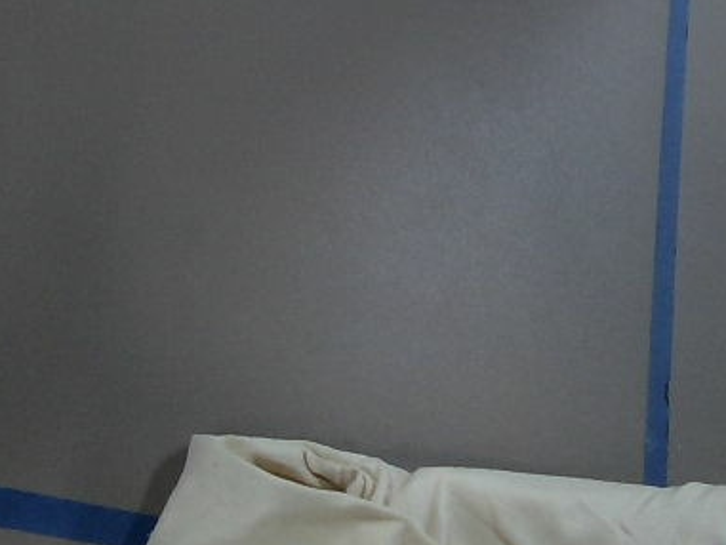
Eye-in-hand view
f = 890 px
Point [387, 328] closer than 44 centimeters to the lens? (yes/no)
yes

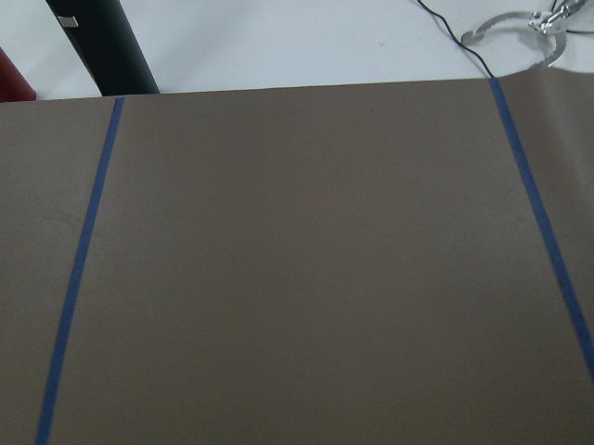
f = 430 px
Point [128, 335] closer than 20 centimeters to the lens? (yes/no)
no

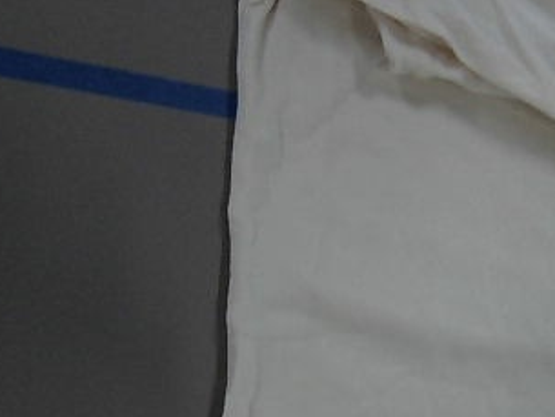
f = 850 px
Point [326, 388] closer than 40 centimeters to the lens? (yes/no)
yes

